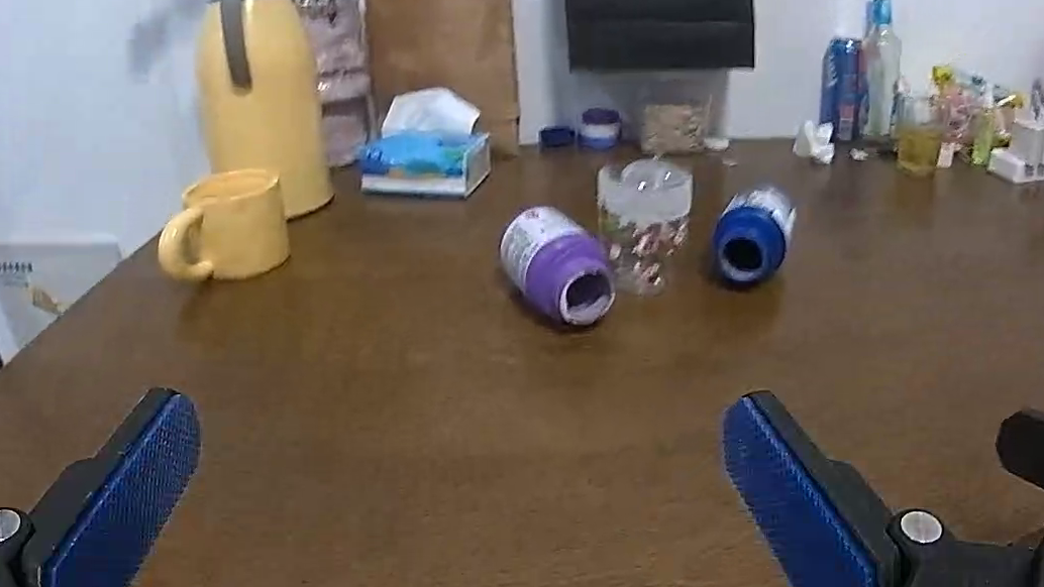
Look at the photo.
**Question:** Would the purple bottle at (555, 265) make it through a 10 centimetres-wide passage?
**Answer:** Yes

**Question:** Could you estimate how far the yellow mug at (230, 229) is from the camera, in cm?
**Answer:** 52.1 centimetres

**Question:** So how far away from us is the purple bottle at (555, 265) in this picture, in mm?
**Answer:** 407 millimetres

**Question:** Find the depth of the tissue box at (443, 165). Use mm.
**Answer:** 696 millimetres

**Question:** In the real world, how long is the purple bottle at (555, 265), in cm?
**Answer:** 9.7 centimetres

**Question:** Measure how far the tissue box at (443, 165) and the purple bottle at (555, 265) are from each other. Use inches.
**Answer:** 12.3 inches

